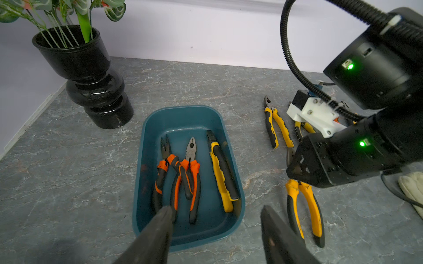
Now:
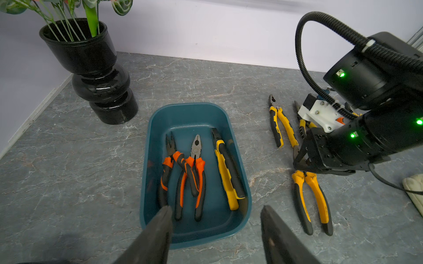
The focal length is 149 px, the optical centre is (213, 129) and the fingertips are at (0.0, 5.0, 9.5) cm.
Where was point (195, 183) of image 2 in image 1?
[189, 186]
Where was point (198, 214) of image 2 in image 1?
[192, 217]
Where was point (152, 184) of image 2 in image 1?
[146, 188]
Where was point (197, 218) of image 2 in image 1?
[191, 221]
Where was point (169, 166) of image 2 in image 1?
[164, 169]
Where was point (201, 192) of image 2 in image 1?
[195, 195]
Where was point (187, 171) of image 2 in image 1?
[182, 173]
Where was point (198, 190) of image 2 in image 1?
[192, 193]
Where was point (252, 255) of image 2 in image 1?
[247, 257]
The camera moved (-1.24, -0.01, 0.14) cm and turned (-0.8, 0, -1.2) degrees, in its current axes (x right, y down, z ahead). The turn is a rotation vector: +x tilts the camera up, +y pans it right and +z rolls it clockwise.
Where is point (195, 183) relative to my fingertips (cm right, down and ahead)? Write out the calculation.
Match in image 1: (189, 186)
Lens distortion: small
Without the rotation = (189, 186) rotated by (0.8, 0, 1.2) degrees = (188, 183)
Parallax in x = 188 - 195 = -7 px, too small to triangulate
Estimated depth ≈ 26.4 cm
Right of the camera ≈ -3.2 cm
Down from the camera ≈ 8.9 cm
From the fingertips = (right, down, depth) - fingertips = (-3.2, 8.9, 26.4) - (0.0, 5.0, 9.5) = (-3.2, 3.9, 16.9) cm
If I closed now, would that point be between the fingertips? no
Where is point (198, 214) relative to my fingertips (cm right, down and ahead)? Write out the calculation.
Match in image 1: (192, 217)
Lens distortion: small
Without the rotation = (192, 217) rotated by (0.8, 0, 1.2) degrees = (190, 214)
Parallax in x = 190 - 198 = -8 px, too small to triangulate
Estimated depth ≈ 25.5 cm
Right of the camera ≈ -2.6 cm
Down from the camera ≈ 13.6 cm
From the fingertips = (right, down, depth) - fingertips = (-2.6, 13.6, 25.5) - (0.0, 5.0, 9.5) = (-2.6, 8.6, 16.0) cm
If I closed now, would that point be between the fingertips? no
